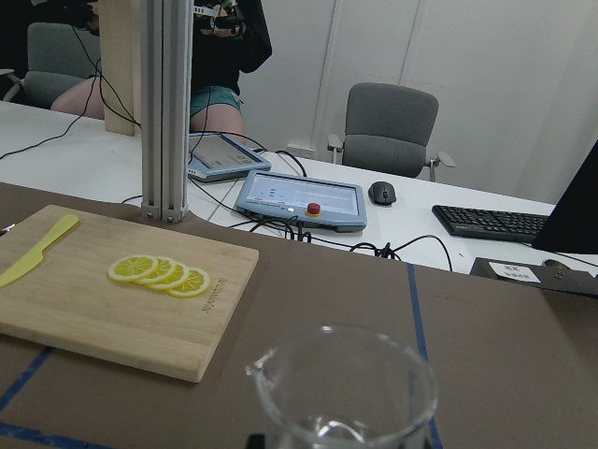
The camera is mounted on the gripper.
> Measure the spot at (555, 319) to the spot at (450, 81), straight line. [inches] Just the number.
79.6
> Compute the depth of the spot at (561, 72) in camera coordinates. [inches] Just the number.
90.1
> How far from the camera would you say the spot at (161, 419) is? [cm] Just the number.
39.0
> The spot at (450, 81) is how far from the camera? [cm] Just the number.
236.8
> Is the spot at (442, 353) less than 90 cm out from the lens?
yes
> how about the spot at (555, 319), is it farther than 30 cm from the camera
yes
